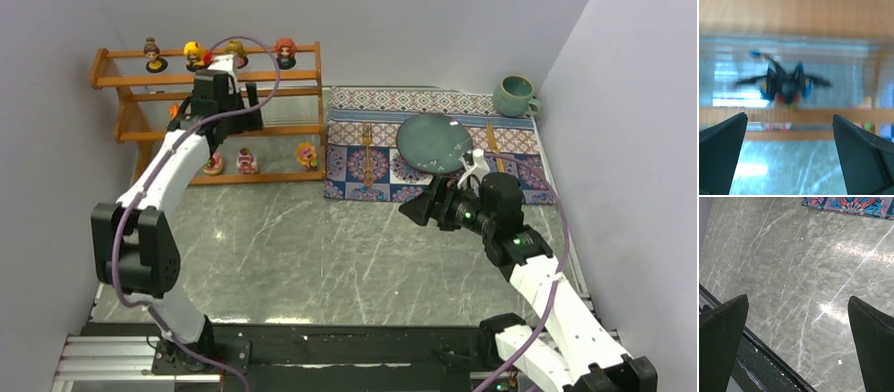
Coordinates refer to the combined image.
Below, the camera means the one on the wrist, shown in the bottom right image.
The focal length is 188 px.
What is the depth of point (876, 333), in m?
0.089
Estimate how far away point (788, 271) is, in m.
0.408
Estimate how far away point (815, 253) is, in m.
0.364
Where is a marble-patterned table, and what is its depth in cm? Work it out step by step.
Position in the image: (838, 282)
Edge pixels: (800, 375), (848, 215)
Size in pixels = sqrt((848 - 800)^2 + (375 - 215)^2) = 167 px
True size: about 31.0 cm
Depth = focal length * true size / size in pixels = 188 * 31.0 / 167 = 34.9 cm
